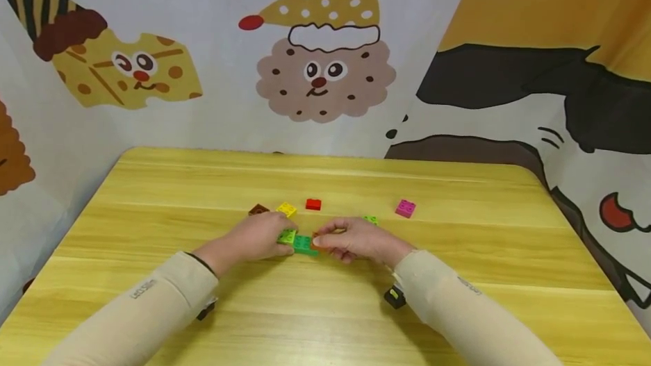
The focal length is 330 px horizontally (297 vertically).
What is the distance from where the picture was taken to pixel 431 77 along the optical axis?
0.644 metres

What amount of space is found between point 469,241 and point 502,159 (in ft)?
1.002

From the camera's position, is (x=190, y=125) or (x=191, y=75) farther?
(x=190, y=125)

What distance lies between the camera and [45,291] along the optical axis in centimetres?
49.9

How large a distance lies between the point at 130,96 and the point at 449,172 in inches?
29.85

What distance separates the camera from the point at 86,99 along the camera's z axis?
23.88 inches

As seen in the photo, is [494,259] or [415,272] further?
[494,259]

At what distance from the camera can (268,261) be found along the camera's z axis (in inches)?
23.04

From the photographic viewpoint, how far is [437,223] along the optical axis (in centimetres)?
71.4

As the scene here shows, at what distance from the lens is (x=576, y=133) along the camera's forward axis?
2.262 feet

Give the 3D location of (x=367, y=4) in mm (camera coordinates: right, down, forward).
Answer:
(65, -310, 509)

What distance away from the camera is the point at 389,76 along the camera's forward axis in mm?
624

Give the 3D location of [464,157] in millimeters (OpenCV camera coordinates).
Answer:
(349, -73, 860)

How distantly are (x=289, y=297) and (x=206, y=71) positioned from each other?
477mm

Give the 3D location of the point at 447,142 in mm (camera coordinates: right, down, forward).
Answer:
(295, -109, 822)

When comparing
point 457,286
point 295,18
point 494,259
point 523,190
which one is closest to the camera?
point 457,286

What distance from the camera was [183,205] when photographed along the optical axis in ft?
2.169

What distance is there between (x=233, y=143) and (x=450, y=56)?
50.6 cm

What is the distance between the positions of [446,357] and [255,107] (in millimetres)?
586

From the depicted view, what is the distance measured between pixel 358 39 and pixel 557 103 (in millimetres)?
499

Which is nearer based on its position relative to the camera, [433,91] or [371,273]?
[371,273]

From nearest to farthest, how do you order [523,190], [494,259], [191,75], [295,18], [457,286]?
[457,286]
[295,18]
[191,75]
[494,259]
[523,190]

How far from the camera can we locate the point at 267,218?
1.784 feet
